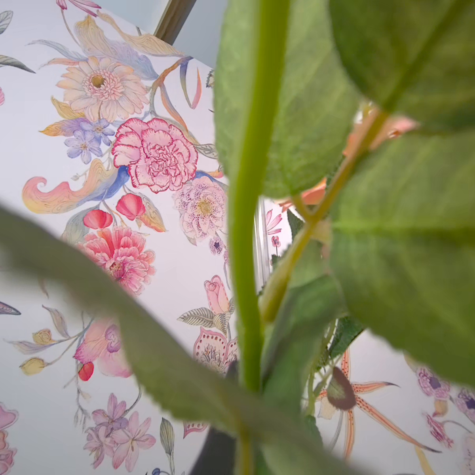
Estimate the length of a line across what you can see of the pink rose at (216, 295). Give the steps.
Real size: about 6.3 cm
Edges: (211, 280), (222, 313)
Size in the image = sqrt((222 - 211)^2 + (313 - 280)^2) = 35 px
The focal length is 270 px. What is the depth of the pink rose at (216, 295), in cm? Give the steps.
Depth = focal length * real size / size in the image = 270 * 6.3 / 35 = 48.6 cm
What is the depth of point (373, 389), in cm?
38.5
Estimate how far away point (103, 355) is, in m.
0.38
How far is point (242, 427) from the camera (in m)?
0.07
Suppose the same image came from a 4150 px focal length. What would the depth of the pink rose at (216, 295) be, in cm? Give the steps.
Depth = focal length * real size / size in the image = 4150 * 6.3 / 35 = 747.0 cm
